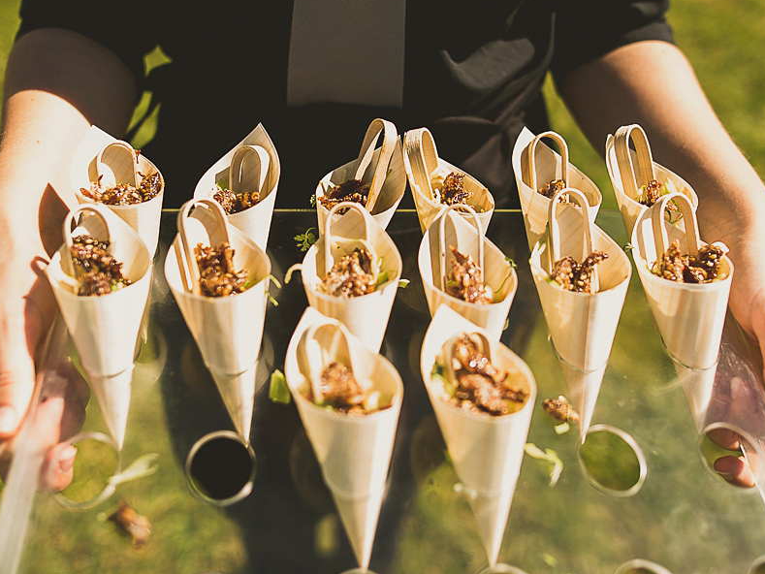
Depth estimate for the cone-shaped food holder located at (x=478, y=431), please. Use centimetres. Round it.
37 cm
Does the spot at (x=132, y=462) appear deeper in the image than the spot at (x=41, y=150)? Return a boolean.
false
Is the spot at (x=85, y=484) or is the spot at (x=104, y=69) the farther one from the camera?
the spot at (x=104, y=69)
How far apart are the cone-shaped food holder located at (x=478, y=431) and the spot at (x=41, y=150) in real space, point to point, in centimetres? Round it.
29 cm
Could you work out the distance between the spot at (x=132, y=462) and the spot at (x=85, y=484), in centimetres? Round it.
2 cm
